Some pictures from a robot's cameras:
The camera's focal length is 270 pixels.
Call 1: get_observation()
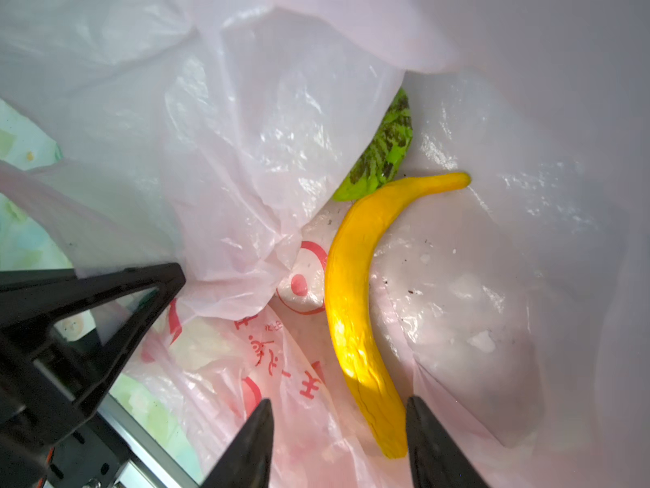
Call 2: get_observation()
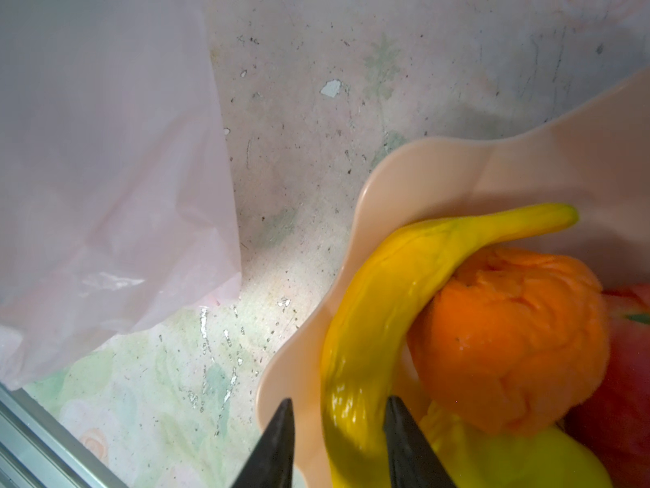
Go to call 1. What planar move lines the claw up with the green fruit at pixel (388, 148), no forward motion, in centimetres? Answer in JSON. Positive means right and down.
{"right_cm": 3.4, "down_cm": -6.6}
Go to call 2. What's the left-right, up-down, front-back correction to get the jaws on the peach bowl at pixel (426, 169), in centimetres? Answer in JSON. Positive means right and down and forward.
{"right_cm": 3.4, "down_cm": -6.8, "forward_cm": 4.0}
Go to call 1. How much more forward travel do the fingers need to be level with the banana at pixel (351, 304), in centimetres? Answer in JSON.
{"value_cm": 7.8}
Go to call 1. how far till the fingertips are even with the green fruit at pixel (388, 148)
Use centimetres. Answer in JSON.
{"value_cm": 11.3}
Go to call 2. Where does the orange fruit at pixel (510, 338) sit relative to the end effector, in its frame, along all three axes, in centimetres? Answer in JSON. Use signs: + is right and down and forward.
{"right_cm": 5.2, "down_cm": -3.1, "forward_cm": -0.1}
